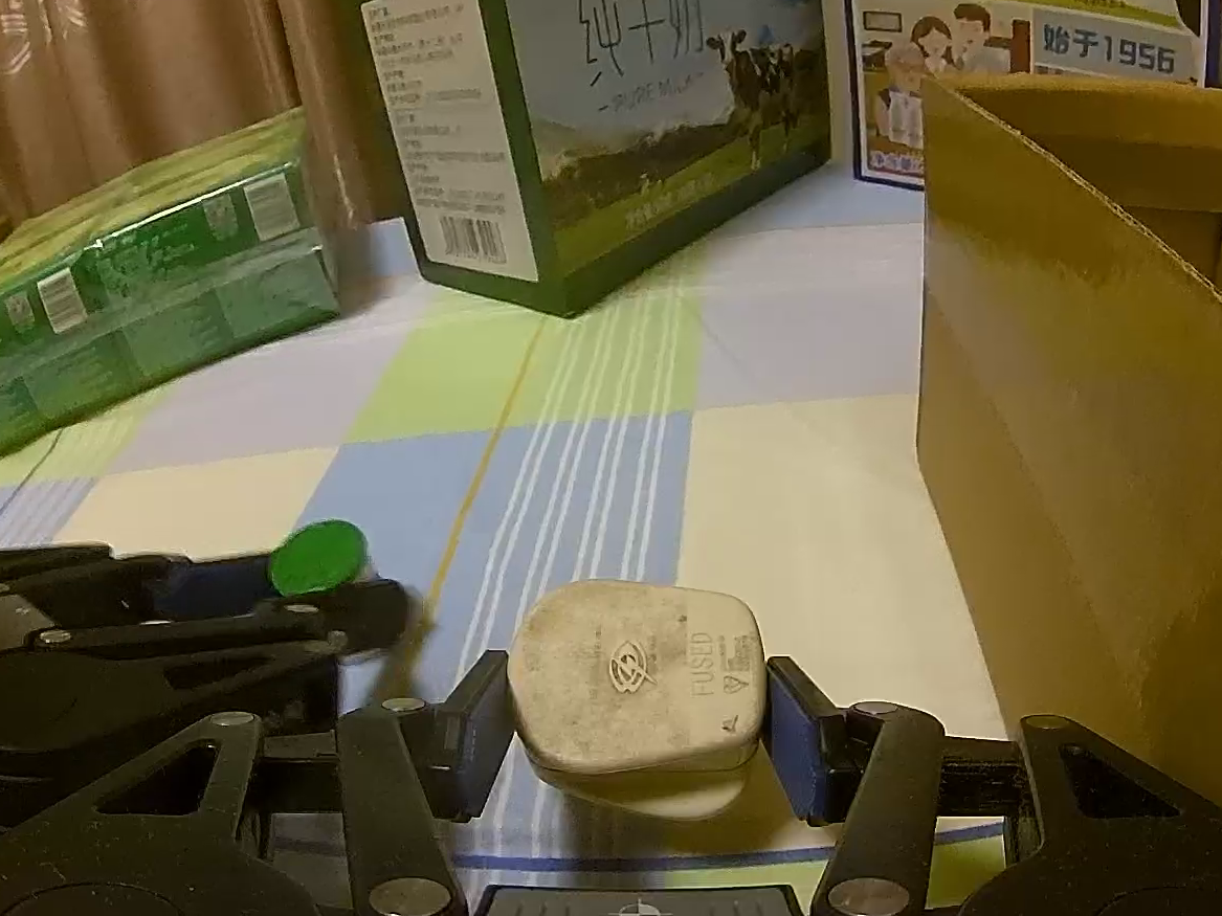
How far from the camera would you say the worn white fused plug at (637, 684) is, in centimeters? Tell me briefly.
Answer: Somewhere near 13.0cm.
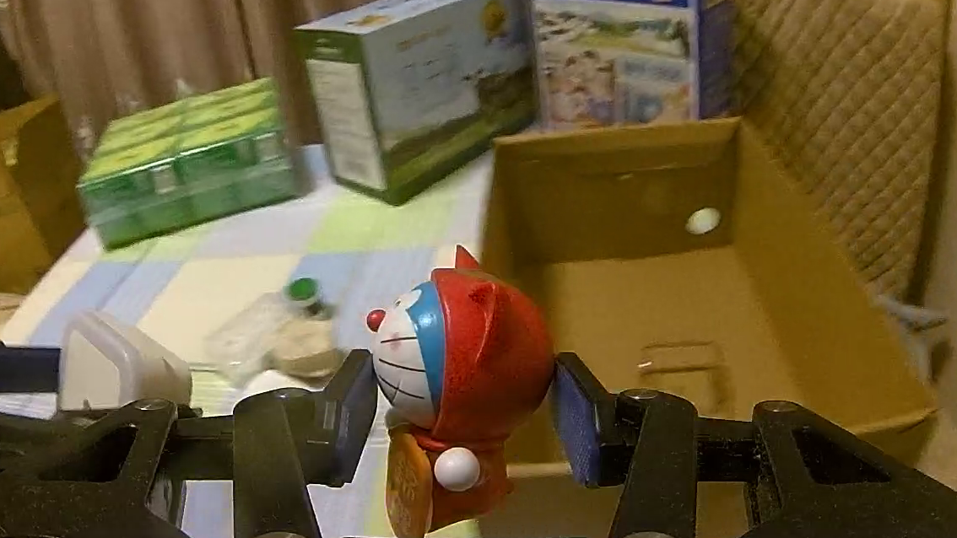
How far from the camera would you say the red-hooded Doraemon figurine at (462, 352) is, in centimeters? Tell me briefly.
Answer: Somewhere near 12.3cm.
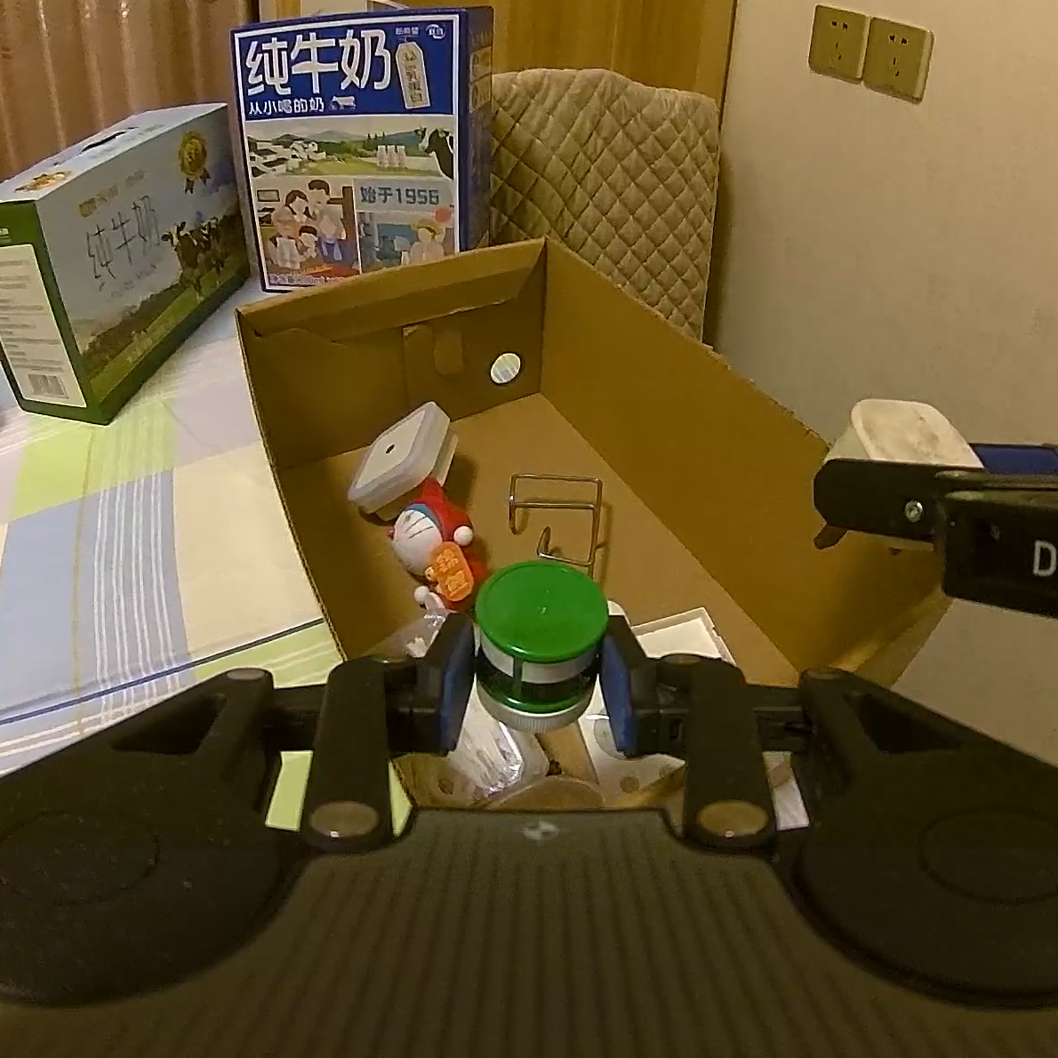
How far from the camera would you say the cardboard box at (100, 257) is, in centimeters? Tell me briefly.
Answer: Somewhere near 42.1cm.
